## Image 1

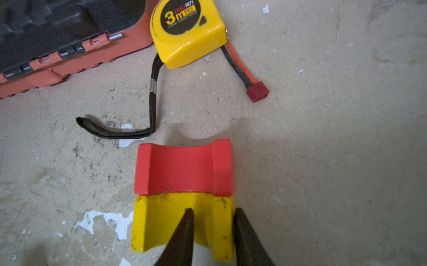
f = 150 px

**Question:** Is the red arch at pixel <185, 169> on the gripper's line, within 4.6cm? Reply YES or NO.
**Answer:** YES

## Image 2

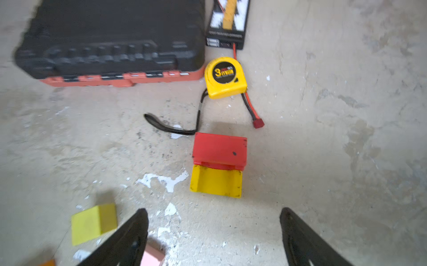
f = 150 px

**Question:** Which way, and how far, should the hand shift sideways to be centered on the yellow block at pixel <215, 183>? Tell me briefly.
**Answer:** About 0.5cm to the right.

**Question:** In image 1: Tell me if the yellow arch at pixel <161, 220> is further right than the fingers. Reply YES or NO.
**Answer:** NO

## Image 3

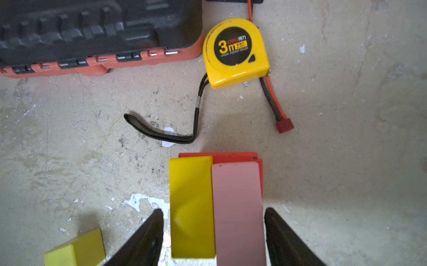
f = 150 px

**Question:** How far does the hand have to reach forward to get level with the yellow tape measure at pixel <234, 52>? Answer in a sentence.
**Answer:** The yellow tape measure at pixel <234, 52> is 9.3cm ahead.

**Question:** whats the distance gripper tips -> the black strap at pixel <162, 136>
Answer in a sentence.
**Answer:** That's about 9.7cm.

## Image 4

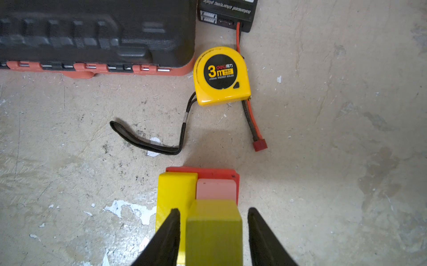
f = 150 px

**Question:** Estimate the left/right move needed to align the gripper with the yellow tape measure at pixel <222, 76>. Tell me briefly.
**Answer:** Probably 1.1cm to the right.

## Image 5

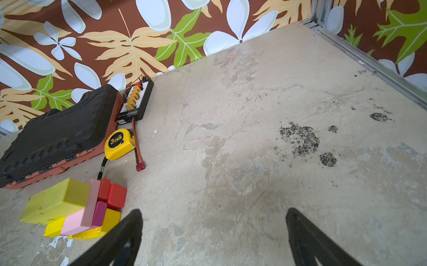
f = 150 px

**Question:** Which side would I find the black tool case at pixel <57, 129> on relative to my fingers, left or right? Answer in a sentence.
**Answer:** Pretty sure it's left.

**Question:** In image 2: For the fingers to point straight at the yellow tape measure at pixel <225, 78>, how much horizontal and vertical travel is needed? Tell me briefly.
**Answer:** 2.0cm to the right and 5.5cm up, roughly.

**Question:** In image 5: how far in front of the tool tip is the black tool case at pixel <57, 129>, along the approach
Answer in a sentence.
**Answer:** That'd be 24.9cm.

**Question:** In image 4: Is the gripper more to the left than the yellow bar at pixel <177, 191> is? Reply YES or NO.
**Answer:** NO

